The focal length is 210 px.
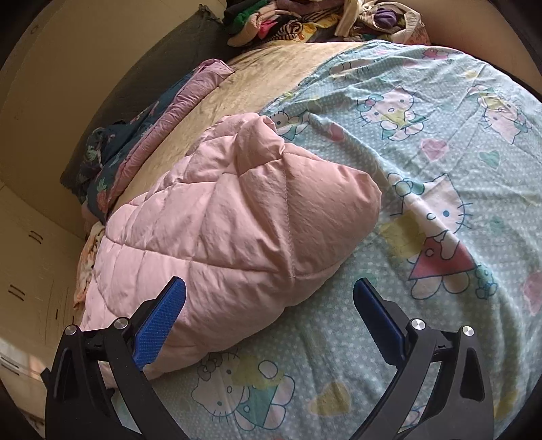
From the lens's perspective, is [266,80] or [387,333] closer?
[387,333]

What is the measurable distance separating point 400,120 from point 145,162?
1145 millimetres

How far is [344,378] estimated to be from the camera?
4.47 inches

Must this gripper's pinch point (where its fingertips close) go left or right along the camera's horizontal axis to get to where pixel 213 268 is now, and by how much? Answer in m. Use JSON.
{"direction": "left", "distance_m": 0.035}

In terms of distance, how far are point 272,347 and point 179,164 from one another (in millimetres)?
227

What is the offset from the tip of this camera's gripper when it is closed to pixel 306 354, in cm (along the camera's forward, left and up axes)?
(1.1, -2.8, -6.9)

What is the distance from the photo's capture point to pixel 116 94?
1.17 metres

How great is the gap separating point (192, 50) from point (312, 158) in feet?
6.10

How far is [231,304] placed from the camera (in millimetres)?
112

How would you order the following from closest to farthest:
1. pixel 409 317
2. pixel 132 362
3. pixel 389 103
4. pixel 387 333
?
1. pixel 132 362
2. pixel 387 333
3. pixel 409 317
4. pixel 389 103

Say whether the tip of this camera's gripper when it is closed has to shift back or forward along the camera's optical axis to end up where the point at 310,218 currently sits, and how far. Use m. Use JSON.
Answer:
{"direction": "back", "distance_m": 0.024}

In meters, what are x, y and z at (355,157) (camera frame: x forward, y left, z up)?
(0.202, -0.092, 0.069)

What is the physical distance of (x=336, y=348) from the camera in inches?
5.13

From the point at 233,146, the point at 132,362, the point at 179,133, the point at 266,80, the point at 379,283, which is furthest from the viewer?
the point at 179,133

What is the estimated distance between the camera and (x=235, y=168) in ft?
0.54

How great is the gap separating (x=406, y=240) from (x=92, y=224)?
1.74 metres

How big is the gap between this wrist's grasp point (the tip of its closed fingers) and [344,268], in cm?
6.8

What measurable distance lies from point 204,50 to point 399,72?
1.71 m

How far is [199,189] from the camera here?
0.17 metres

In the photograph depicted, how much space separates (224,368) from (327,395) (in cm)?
11.0

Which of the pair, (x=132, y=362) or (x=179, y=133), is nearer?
(x=132, y=362)

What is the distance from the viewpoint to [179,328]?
0.390 feet

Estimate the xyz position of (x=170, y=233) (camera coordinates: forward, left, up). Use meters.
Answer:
(0.152, 0.078, -0.009)

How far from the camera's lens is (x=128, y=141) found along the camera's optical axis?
101.1 centimetres

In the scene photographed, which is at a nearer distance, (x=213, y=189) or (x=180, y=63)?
(x=213, y=189)

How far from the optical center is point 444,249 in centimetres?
10.7

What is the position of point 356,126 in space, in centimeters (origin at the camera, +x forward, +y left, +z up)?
(22.5, -11.0, 12.1)
